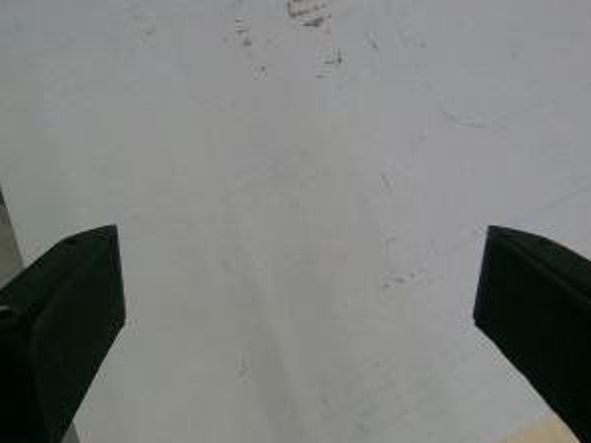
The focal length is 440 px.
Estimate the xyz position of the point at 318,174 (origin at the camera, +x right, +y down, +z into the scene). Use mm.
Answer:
(15, -32, 297)

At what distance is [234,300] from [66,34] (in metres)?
0.21

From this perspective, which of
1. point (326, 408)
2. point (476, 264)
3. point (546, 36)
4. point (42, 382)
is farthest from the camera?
point (546, 36)

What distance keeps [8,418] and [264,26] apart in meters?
0.30

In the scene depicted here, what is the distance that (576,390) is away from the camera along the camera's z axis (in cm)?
7.5

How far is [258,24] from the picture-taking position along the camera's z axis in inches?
12.25

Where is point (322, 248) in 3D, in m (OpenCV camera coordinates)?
(0.017, 0.018, 0.287)

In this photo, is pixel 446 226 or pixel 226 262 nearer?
pixel 226 262

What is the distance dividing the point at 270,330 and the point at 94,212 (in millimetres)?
132

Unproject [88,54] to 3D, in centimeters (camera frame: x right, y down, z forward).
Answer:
(-13.9, -11.3, 28.1)

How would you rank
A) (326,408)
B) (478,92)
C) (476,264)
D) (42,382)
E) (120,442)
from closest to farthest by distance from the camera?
1. (42,382)
2. (120,442)
3. (326,408)
4. (476,264)
5. (478,92)

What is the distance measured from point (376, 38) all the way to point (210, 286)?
218 millimetres

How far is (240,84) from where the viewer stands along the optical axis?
29.9cm

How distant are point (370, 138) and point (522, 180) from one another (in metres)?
0.12

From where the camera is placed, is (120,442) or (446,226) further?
(446,226)

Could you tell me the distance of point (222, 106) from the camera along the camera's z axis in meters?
0.29

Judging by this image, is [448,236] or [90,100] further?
[448,236]

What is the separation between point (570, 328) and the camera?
0.08 metres

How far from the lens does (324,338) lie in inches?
10.81

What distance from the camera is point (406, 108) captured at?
0.32m

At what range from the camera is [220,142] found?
287mm

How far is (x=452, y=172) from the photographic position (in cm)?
31.8

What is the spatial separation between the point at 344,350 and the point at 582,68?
11.57 inches
